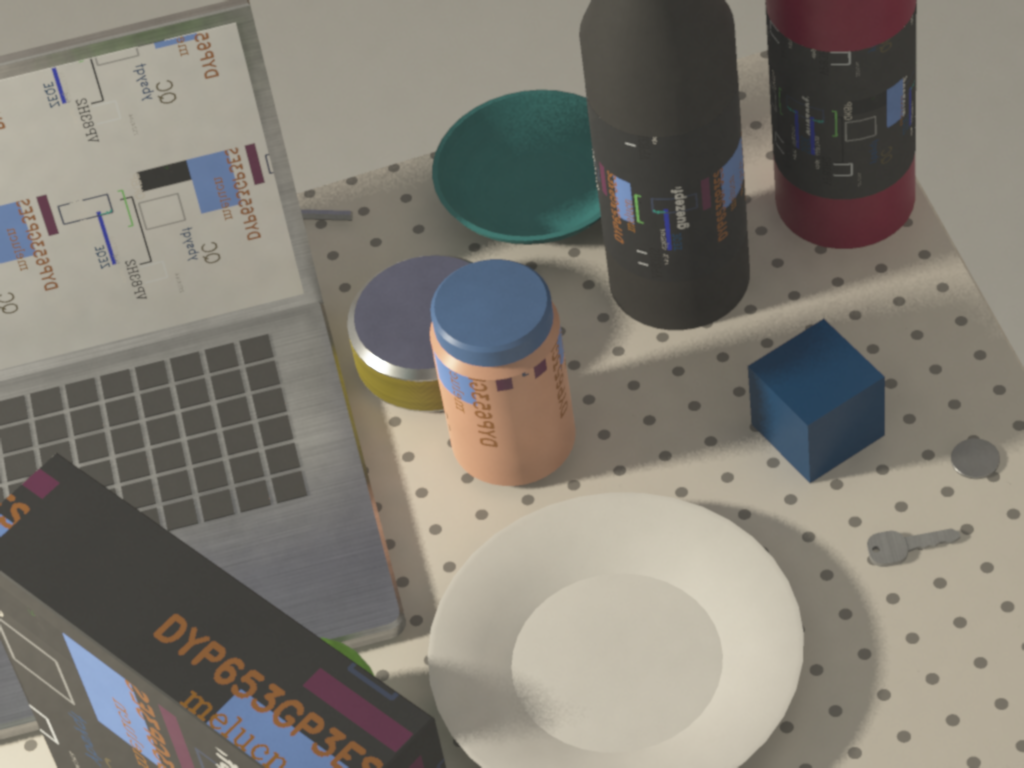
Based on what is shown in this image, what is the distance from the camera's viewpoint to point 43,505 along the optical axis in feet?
3.695

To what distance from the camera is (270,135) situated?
4.840 feet

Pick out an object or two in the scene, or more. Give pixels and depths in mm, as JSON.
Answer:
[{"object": "coin", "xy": [975, 458], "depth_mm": 1460}, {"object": "jar", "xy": [502, 372], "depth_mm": 1406}]

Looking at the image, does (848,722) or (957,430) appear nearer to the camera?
(848,722)

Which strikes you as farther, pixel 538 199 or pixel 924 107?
pixel 924 107

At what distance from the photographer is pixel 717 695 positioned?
1.387 meters

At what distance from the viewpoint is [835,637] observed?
1.406m

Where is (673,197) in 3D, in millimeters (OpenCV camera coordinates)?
(81, -93, 1452)

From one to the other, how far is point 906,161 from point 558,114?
0.205 m

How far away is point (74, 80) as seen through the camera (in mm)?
1425

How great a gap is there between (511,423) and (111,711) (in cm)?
35.8

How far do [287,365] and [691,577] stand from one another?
10.01 inches

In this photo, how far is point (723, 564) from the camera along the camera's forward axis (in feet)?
4.672

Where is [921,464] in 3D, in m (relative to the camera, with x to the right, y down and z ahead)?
(0.207, 0.041, 1.464)

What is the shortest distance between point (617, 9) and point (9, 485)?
0.405m

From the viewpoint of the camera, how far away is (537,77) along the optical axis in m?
2.706

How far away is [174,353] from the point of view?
5.070 feet

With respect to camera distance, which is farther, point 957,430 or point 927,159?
point 927,159
